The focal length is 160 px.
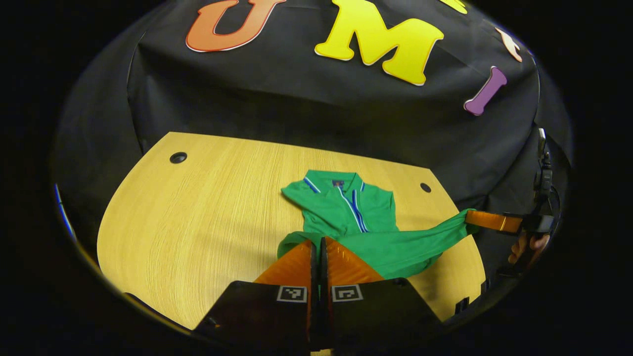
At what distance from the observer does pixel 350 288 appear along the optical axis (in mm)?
61

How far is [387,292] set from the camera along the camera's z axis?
0.174 ft
